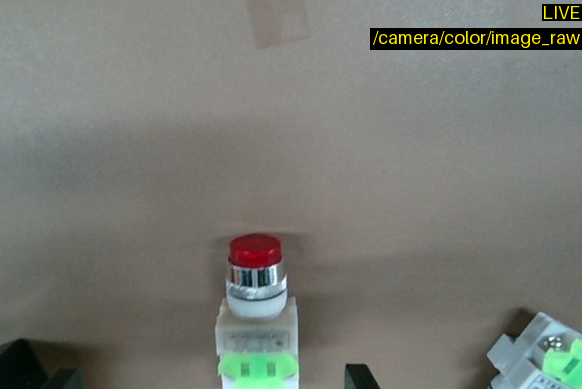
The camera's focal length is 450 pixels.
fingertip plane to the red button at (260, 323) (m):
0.033
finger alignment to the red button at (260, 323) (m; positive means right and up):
+0.018, +0.008
